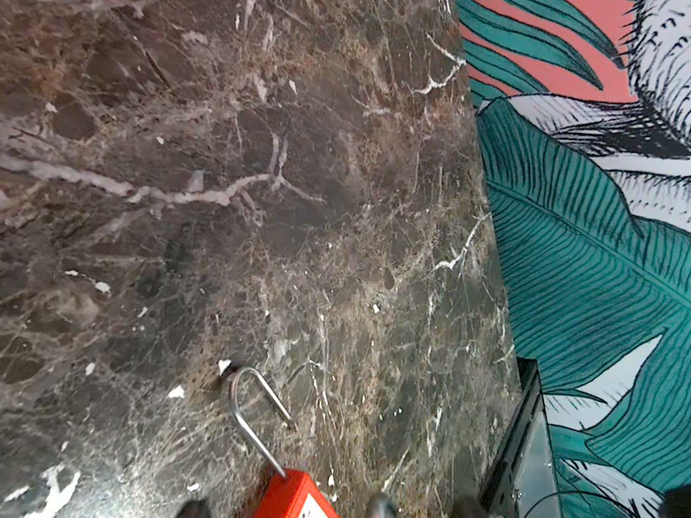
**Question:** Which one's further back, the surface at (473, 265) or the surface at (62, 176)?
**Answer:** surface at (473, 265)

**Question:** what depth is the surface at (368, 257) at
Answer in millimeters. Number only.
**Answer:** 350

**Question:** please estimate depth for the surface at (265, 455)
Answer in millimeters. Number only.
**Answer:** 234

**Question:** Using depth, how far is the surface at (368, 257) from the surface at (62, 176), in millimeters? Number only.
**Answer:** 217

**Question:** Which one is closer up, the surface at (62, 214) or the surface at (142, 98)?
**Answer:** surface at (62, 214)

**Question:** Camera-to-surface at (89, 112) range, in millimeters? Number only.
**Answer:** 182

**Question:** Distance between the surface at (142, 98) and the surface at (62, 214) please
Answer in millimeters. Number only.
**Answer:** 61

